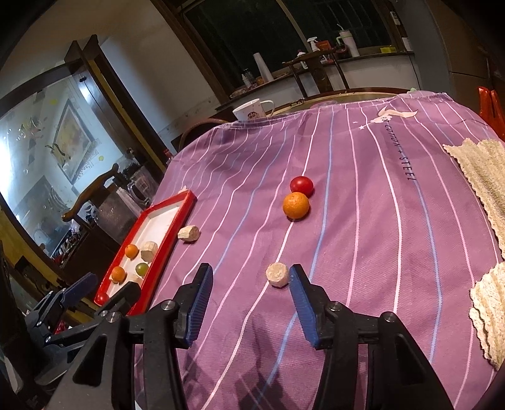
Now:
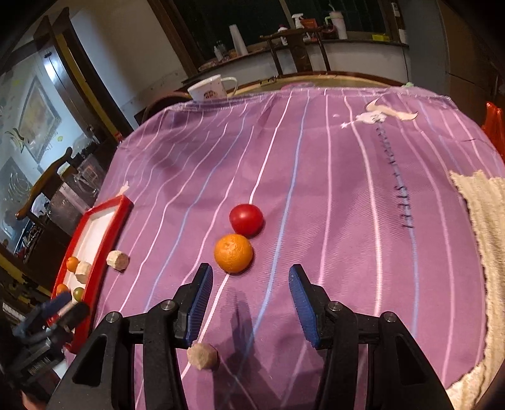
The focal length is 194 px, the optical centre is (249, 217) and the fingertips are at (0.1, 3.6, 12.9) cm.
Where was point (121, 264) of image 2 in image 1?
[194, 236]
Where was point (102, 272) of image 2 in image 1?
[171, 247]
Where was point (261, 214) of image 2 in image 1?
[312, 183]
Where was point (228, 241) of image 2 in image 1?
[293, 194]
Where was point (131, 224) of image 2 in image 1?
[197, 211]
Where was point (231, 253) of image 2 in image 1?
[296, 200]
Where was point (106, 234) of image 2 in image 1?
[175, 219]
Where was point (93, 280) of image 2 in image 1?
[160, 254]
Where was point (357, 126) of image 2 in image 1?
[370, 126]
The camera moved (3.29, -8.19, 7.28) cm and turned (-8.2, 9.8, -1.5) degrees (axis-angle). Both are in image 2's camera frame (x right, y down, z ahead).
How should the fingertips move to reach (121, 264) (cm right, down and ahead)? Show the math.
In image 1: (194, 236)
Lens distortion: too large to triangulate
Estimated depth ~ 22.4 cm
Right of the camera ~ -17.9 cm
Down from the camera ~ 6.7 cm
Offset = (right, down, depth) - fingertips = (-17.9, 6.7, 22.4) - (0.1, 3.6, 12.9) = (-18.0, 3.1, 9.5) cm
Would closing now pinch that exact spot? no
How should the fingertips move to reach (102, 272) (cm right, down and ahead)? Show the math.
In image 1: (171, 247)
Lens distortion: too large to triangulate
Estimated depth ~ 23.0 cm
Right of the camera ~ -23.0 cm
Down from the camera ~ 8.7 cm
Offset = (right, down, depth) - fingertips = (-23.0, 8.7, 23.0) - (0.1, 3.6, 12.9) = (-23.1, 5.1, 10.1) cm
Would closing now pinch that exact spot? no
